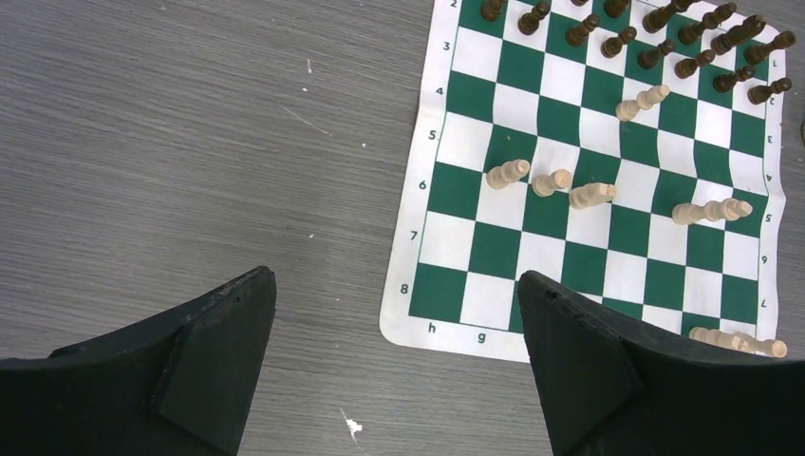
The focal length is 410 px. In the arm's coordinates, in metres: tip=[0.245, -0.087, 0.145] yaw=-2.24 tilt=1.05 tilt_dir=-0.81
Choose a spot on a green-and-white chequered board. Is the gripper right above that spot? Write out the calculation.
Green-and-white chequered board: pixel (524, 92)
Where the gripper would land: (352, 288)
Error right in the image ≈ 0.129 m
Error up in the image ≈ 0.151 m
Image right, in the arm's axes = (cos(yaw), sin(yaw)) = (cos(-2.24), sin(-2.24)) = (-0.620, -0.784)
Image up, in the arm's axes = (-sin(yaw), cos(yaw)) = (0.784, -0.620)
Move = error right * image right + error up * image up = 0.129 * (-0.620, -0.784) + 0.151 * (0.784, -0.620) = (0.038, -0.195) m
Goal = tip + move = (0.245, -0.087) + (0.038, -0.195) = (0.283, -0.282) m
Distance to move = sqrt(0.038^2 + (-0.195)^2) = 0.199 m
Lined up (within 0.02 m)? 0.199 >= 0.02, so no
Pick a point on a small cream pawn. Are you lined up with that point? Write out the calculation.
Small cream pawn: pixel (554, 180)
Where the gripper would land: (352, 288)
Error right in the image ≈ 0.134 m
Error up in the image ≈ 0.073 m
Image right, in the arm's axes = (cos(yaw), sin(yaw)) = (cos(-2.24), sin(-2.24)) = (-0.620, -0.784)
Image up, in the arm's axes = (-sin(yaw), cos(yaw)) = (0.784, -0.620)
Move = error right * image right + error up * image up = 0.134 * (-0.620, -0.784) + 0.073 * (0.784, -0.620) = (-0.026, -0.150) m
Goal = tip + move = (0.245, -0.087) + (-0.026, -0.150) = (0.219, -0.237) m
Distance to move = sqrt((-0.026)^2 + (-0.150)^2) = 0.152 m
Lined up (within 0.02 m)? 0.152 >= 0.02, so no
